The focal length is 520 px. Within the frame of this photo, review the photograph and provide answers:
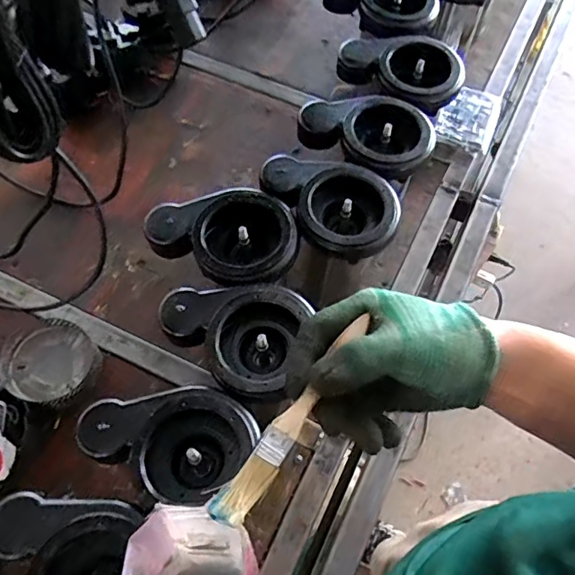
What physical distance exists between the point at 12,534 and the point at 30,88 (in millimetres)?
368

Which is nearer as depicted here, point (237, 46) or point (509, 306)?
point (237, 46)

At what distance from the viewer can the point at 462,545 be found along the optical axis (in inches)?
16.00

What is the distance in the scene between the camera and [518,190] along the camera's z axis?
1.598 m

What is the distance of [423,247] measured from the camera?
2.585 feet

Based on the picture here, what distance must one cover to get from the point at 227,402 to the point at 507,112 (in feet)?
5.765

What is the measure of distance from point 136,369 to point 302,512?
0.921ft

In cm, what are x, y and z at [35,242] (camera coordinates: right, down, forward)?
(-36.8, -6.5, 78.7)

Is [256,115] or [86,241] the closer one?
[86,241]

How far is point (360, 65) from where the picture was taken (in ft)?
2.323

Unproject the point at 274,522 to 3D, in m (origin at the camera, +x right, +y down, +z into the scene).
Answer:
(-0.016, 0.280, 0.609)

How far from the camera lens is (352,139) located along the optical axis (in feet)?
2.087

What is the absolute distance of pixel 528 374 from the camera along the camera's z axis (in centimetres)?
34.7

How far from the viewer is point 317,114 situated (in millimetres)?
658

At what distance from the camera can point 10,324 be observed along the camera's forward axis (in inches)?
28.28

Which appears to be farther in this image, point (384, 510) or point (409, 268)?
point (384, 510)

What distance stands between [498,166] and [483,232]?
132 mm

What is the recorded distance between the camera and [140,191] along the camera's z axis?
2.735ft

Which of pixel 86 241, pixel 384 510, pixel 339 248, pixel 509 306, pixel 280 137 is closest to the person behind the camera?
pixel 339 248

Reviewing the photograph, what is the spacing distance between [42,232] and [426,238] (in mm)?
573

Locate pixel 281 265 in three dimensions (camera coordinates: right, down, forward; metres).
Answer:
(-0.006, -0.023, 0.562)

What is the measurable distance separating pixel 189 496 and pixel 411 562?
0.220 metres

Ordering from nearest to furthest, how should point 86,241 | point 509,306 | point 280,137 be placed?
point 86,241 < point 280,137 < point 509,306
